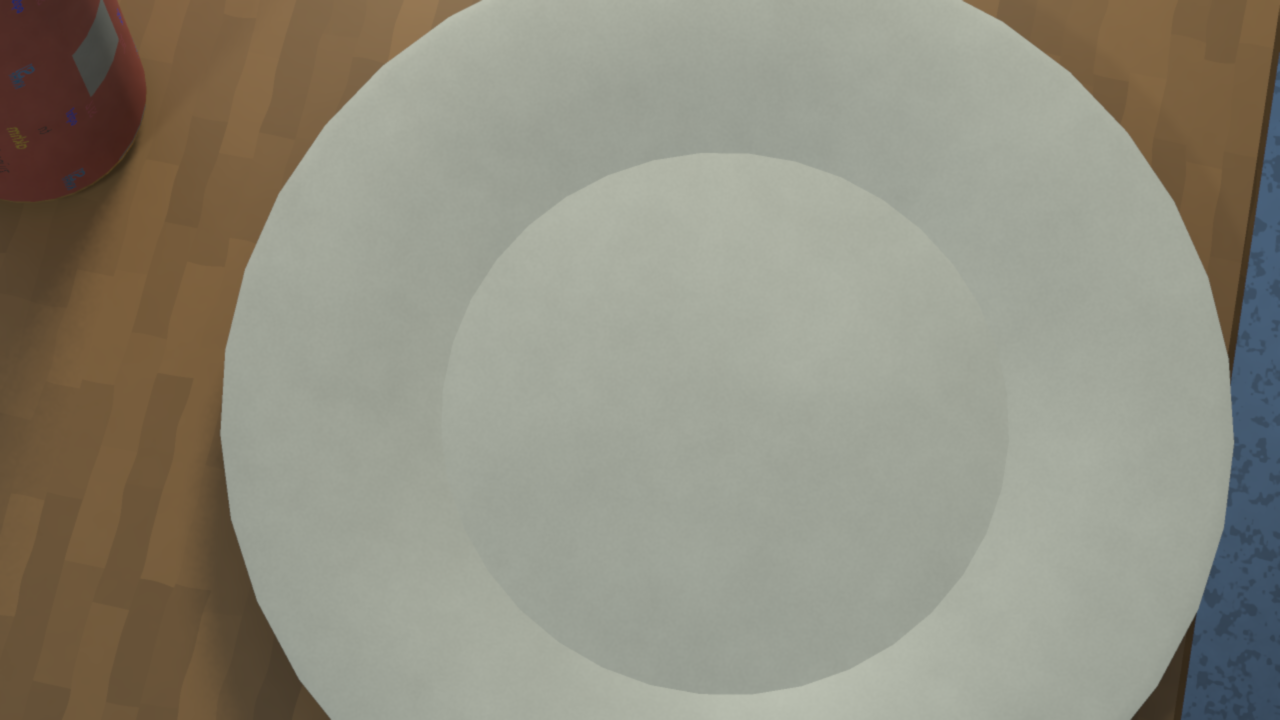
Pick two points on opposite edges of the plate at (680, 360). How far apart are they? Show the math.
Physical span ≈ 22.5 cm
Edge pixels: (225, 360), (1228, 360)
Span in the image = 1228 - 225 = 1003 px
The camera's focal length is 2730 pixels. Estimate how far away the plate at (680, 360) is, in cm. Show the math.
Distance = focal length * physical span / span in the image = 2730 * 22.5 / 1003 = 61.2 cm
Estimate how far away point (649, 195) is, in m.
0.639
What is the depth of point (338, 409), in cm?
61.4
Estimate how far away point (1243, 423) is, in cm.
153.5
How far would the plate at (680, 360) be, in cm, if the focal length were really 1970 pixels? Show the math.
Distance = focal length * physical span / span in the image = 1970 * 22.5 / 1003 = 44.2 cm
